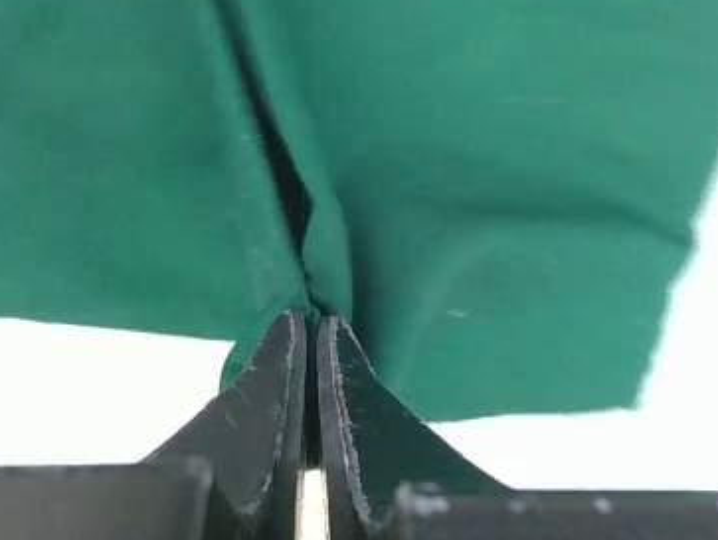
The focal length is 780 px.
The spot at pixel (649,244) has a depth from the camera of 23.1 cm.
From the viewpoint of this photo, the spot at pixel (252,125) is 19.7 cm away.
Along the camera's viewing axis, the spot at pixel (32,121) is 19.7 cm out.
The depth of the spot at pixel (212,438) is 8.8 cm.
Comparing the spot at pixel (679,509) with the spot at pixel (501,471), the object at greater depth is the spot at pixel (501,471).
